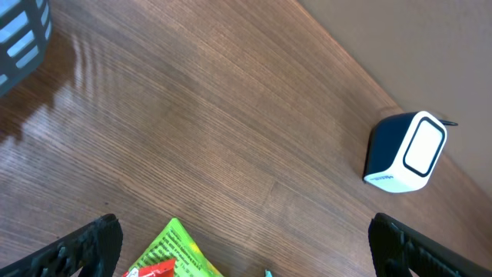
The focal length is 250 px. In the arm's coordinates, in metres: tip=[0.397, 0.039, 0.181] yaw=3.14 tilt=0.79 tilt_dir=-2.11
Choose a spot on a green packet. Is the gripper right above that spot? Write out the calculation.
Green packet: at (173, 245)
Going straight down, the gripper lands at: (160, 202)
Error right in the picture ≈ 0.009 m
Error up in the picture ≈ -0.037 m
Picture right, in the arm's axes = (cos(yaw), sin(yaw)) = (cos(3.14), sin(3.14)) = (-1.000, 0.002)
Picture up, in the arm's axes = (-sin(yaw), cos(yaw)) = (-0.002, -1.000)
Move = error right × picture right + error up × picture up = 0.009 × (-1.000, 0.002) + (-0.037) × (-0.002, -1.000) = (-0.009, 0.037) m
Goal = tip + move = (0.397, 0.039) + (-0.009, 0.037) = (0.388, 0.076) m
Length of the move = √((-0.009)² + 0.037²) = 0.038 m
Lined up (within 0.02 m)? 0.038 ≥ 0.02, so no
